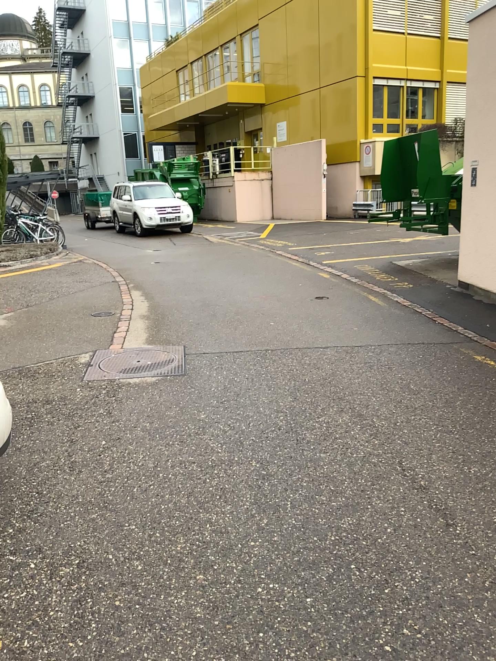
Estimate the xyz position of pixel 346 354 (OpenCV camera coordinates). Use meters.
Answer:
(0.88, 0.27, 4.88)

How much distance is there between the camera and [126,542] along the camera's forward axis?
8.05 feet

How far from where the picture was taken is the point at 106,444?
3355 millimetres

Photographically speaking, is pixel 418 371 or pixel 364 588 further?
pixel 418 371

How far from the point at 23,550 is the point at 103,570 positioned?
0.41m

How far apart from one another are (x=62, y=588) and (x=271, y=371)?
8.46 ft

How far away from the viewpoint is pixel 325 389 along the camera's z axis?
4137 mm

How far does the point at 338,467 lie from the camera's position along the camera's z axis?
306cm

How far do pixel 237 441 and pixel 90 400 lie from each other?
1.28 meters

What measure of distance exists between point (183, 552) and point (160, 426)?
1.29 m

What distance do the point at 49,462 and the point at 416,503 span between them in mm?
2015

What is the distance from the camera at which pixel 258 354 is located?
4.90 meters

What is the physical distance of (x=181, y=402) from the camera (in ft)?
13.0

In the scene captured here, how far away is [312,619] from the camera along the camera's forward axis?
6.59 ft

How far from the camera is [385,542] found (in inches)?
95.2

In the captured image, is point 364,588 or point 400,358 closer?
point 364,588

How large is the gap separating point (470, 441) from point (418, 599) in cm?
146

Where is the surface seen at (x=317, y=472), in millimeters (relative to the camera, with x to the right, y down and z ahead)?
(388, 819, 3010)

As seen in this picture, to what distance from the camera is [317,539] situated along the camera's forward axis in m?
2.44

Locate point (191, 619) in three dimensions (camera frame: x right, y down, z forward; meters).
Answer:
(-0.20, 1.09, 2.02)
